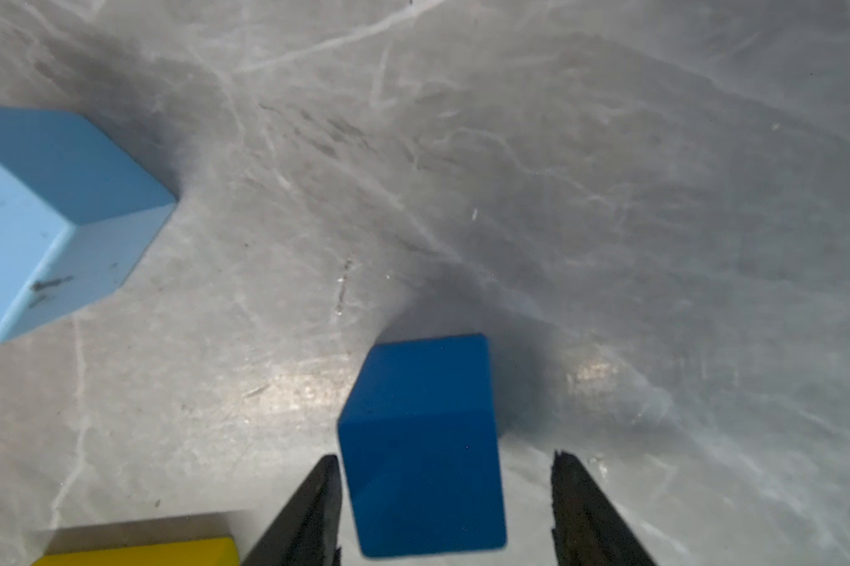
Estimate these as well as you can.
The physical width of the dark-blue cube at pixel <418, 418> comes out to 3 centimetres.
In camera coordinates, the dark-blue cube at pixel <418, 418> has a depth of 8 centimetres.
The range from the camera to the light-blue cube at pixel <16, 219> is 7 centimetres.
